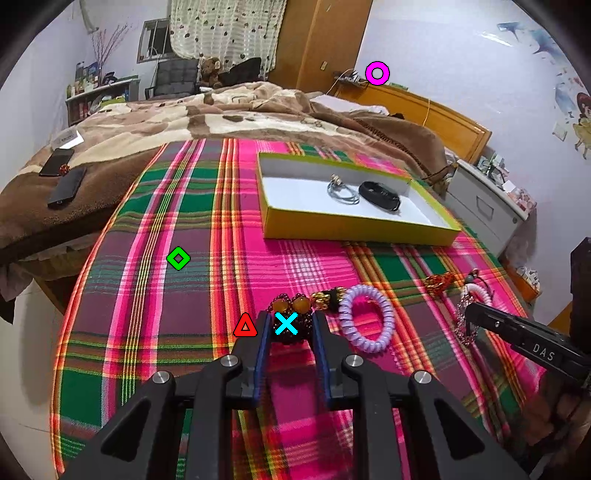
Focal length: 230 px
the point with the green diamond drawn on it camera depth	17 cm
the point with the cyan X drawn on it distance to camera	12 cm
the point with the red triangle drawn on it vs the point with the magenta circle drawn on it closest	the point with the red triangle drawn on it
